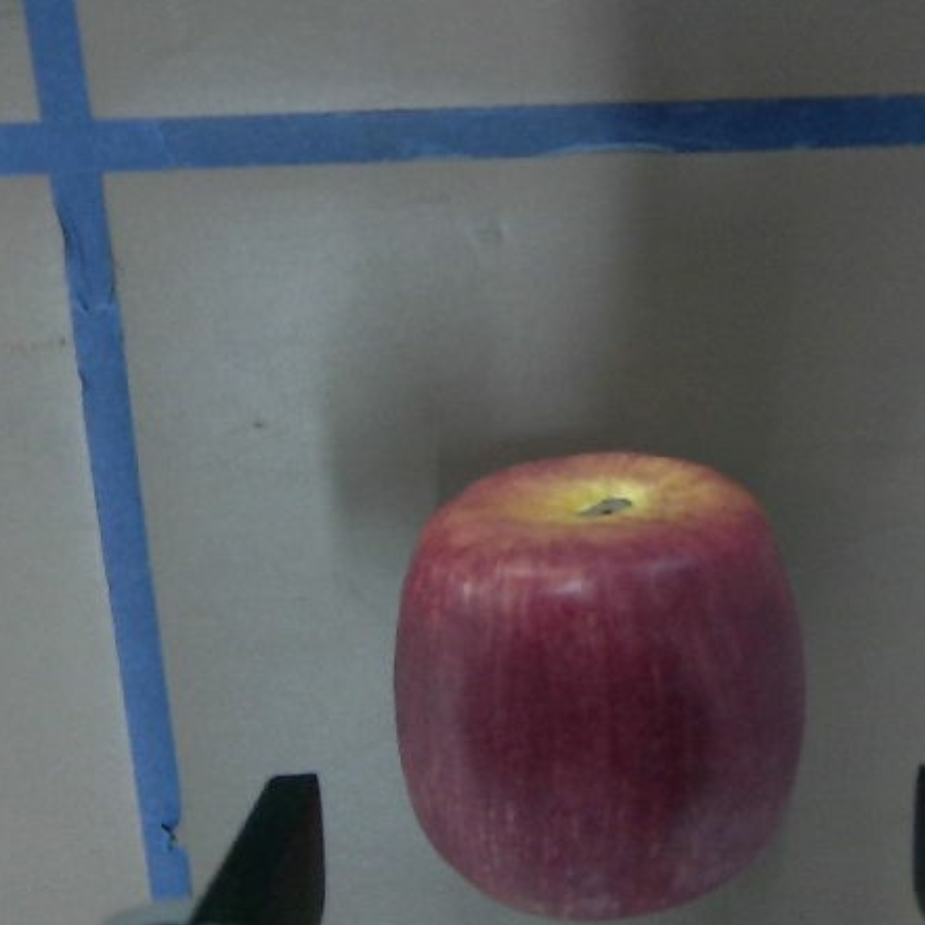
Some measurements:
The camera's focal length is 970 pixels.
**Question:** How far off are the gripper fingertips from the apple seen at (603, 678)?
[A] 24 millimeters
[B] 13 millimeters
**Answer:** [A] 24 millimeters

